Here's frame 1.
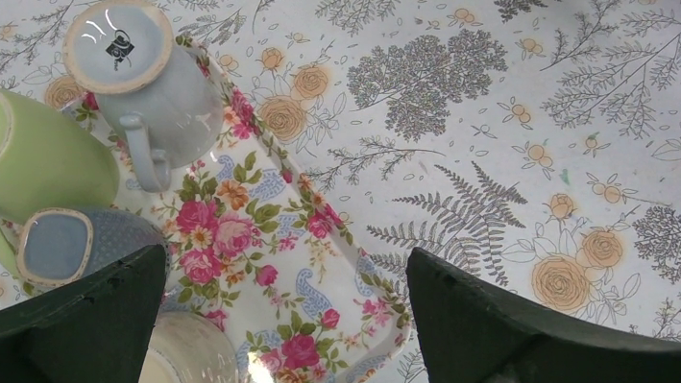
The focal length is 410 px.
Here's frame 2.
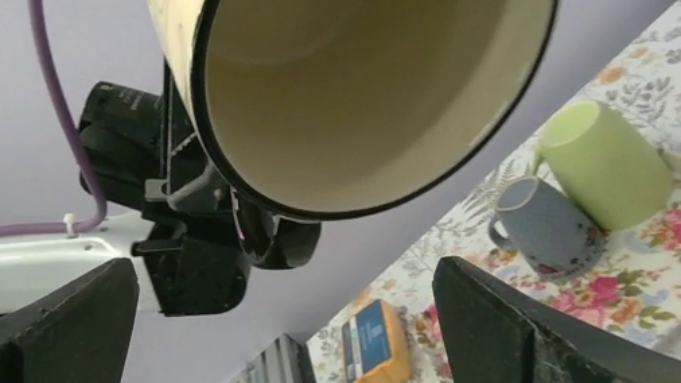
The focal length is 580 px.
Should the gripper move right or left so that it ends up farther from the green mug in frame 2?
left
